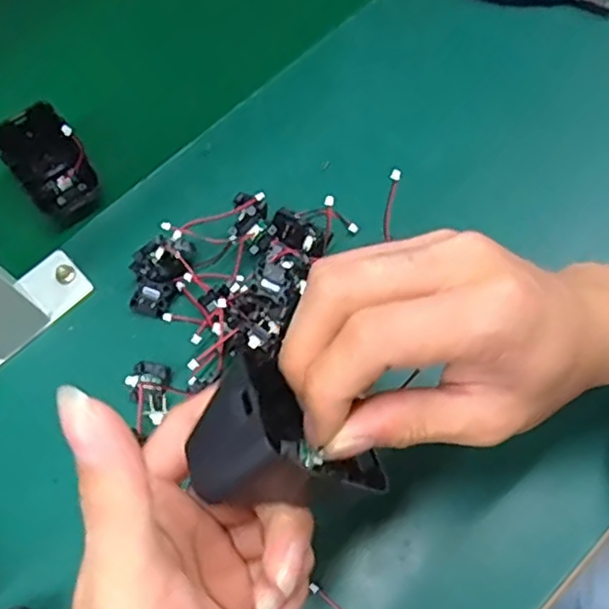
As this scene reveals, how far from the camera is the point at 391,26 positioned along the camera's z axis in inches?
19.04

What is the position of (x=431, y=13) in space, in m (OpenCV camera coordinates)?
(0.094, -0.213, 0.483)

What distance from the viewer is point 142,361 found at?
38.6 cm

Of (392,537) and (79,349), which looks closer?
(392,537)

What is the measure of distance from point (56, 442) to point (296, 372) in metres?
0.234

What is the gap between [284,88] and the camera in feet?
1.493

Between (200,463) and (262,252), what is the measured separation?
19.9 centimetres

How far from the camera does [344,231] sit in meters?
0.410

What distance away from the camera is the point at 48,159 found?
1.486 feet

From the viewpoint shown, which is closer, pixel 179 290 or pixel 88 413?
pixel 88 413

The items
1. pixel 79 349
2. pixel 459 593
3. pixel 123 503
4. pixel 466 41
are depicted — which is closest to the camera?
pixel 123 503

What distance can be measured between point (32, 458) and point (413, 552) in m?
0.226

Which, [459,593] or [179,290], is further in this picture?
[179,290]

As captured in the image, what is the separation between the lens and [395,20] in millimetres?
483

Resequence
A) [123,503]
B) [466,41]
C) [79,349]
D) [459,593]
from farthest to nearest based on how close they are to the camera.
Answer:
[466,41], [79,349], [459,593], [123,503]

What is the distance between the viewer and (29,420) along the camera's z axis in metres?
0.390

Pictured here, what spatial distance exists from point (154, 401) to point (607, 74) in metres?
0.385

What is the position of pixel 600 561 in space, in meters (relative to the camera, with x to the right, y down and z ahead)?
(0.196, 0.170, 0.403)

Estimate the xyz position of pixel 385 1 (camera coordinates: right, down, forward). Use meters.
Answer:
(0.060, -0.220, 0.484)

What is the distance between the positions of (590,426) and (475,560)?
0.302 feet

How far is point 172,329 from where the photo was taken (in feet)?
1.299

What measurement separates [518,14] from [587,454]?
0.333 meters

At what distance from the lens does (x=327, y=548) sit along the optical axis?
13.19 inches
